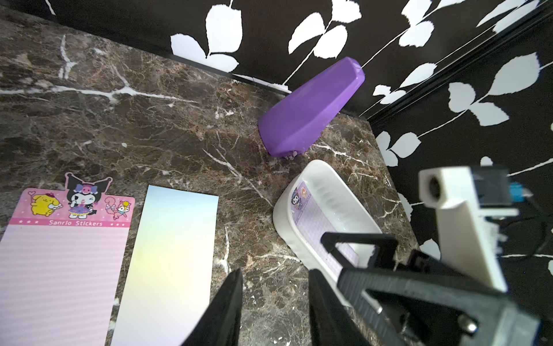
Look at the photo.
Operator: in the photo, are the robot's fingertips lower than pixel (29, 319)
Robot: No
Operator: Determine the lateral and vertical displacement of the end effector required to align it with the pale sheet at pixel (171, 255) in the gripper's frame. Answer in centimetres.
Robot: Left: 13cm, then down: 11cm
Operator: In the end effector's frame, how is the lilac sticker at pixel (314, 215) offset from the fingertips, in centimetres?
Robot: Right: 9cm, then down: 17cm, then forward: 25cm
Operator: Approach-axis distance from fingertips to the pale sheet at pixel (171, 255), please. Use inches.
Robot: 4in
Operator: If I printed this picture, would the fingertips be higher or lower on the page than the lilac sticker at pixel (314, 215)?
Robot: Lower
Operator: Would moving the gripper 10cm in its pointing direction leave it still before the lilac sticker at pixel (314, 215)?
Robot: Yes
